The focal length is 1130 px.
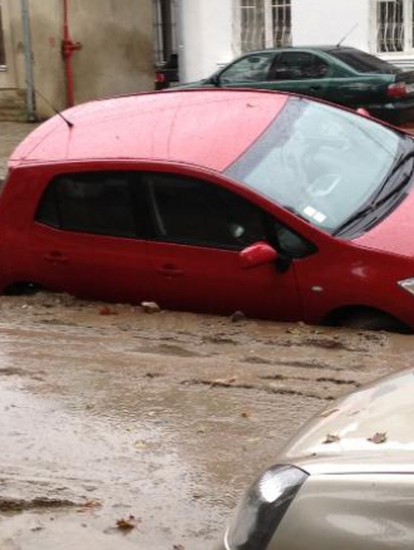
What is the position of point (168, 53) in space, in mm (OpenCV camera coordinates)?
(-955, -5587, 28894)

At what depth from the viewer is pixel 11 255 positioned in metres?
8.61

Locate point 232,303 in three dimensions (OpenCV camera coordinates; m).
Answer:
(0.18, 0.19, 7.73)

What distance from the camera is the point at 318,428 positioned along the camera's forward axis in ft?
12.7

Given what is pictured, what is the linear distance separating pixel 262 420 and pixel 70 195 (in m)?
2.80

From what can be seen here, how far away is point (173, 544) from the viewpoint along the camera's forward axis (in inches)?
193

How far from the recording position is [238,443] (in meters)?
5.89

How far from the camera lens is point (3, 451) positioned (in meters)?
6.02

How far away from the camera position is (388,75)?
17180 mm

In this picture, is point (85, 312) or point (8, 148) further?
point (8, 148)

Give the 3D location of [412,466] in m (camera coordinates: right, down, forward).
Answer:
(0.59, 0.55, 3.18)

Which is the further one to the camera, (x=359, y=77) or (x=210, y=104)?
(x=359, y=77)

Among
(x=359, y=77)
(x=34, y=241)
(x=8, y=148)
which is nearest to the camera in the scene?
(x=34, y=241)

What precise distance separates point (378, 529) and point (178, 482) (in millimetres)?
2526

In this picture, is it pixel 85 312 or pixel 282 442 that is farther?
pixel 85 312

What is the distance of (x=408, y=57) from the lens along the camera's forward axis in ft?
67.0

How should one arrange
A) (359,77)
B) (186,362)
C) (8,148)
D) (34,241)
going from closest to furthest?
(186,362)
(34,241)
(359,77)
(8,148)

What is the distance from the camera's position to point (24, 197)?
331 inches

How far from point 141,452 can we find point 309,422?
6.43ft

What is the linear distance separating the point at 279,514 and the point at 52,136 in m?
5.86

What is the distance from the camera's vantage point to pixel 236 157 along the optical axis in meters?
7.76

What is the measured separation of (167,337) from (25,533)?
2.72 m

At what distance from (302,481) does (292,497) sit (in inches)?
2.4
